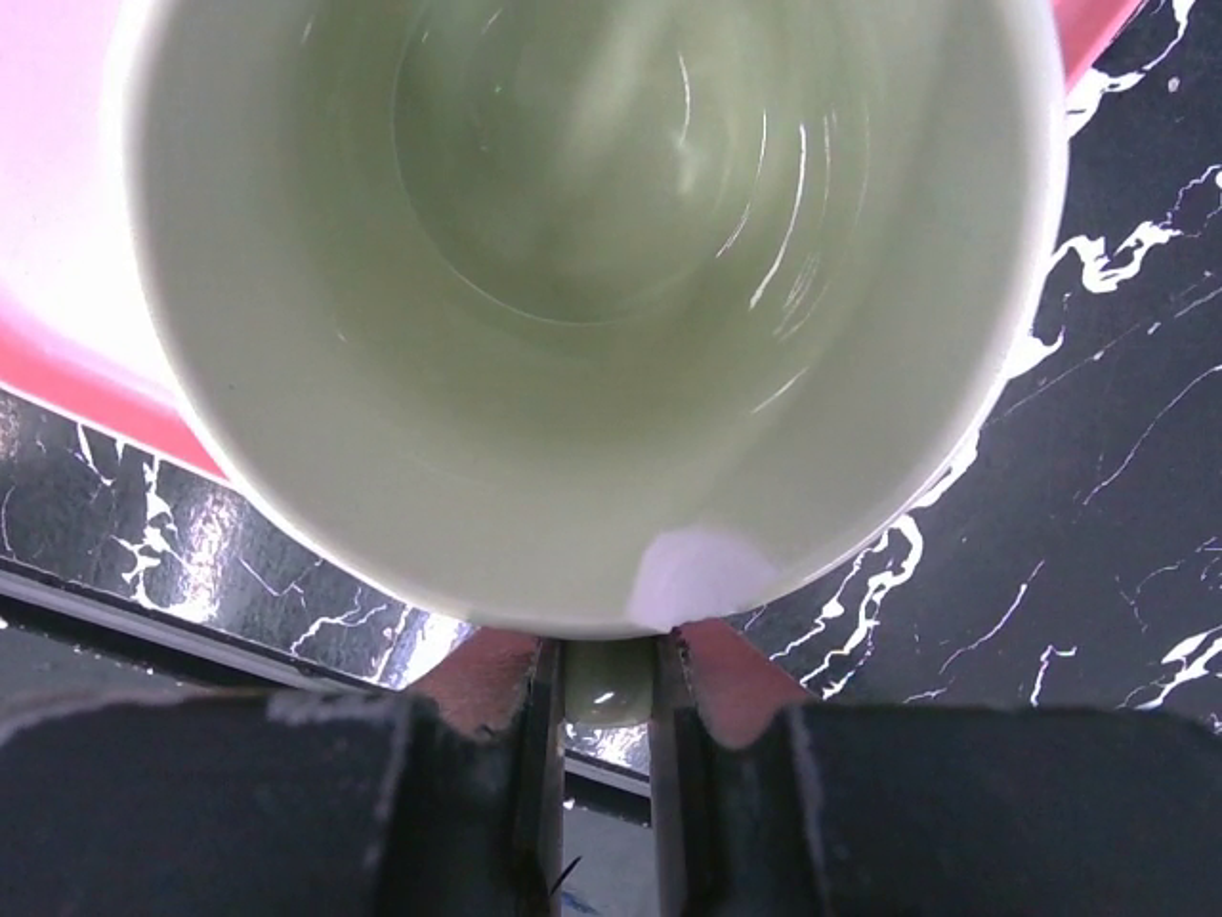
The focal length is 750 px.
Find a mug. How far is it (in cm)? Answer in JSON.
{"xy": [583, 316], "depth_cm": 15.2}
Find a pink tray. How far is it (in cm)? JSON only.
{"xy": [79, 344], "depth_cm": 20.1}
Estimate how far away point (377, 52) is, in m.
0.115
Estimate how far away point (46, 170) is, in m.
0.178
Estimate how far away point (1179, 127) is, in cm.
17.4
